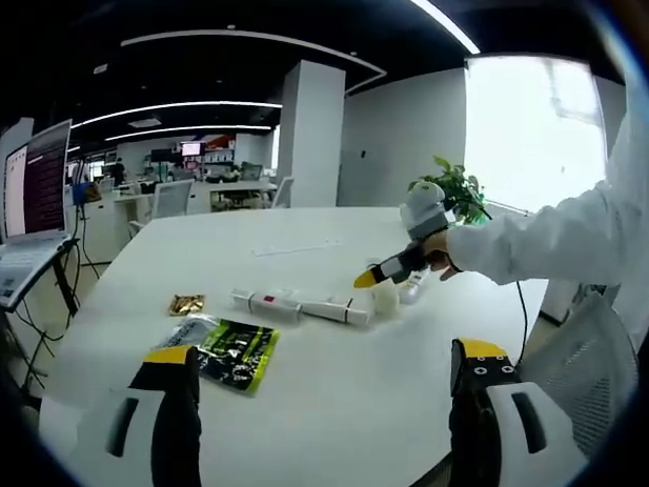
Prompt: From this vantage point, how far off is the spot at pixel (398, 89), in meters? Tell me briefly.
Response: Roughly 2.69 meters from the viewpoint.

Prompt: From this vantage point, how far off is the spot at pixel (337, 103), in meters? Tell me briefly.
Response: Roughly 2.81 meters from the viewpoint.

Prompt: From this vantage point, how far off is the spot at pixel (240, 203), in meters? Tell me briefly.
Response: Roughly 3.40 meters from the viewpoint.

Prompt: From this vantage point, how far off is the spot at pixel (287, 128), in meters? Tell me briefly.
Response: Roughly 2.88 meters from the viewpoint.

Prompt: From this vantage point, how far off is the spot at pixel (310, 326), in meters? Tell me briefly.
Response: Roughly 0.33 meters from the viewpoint.

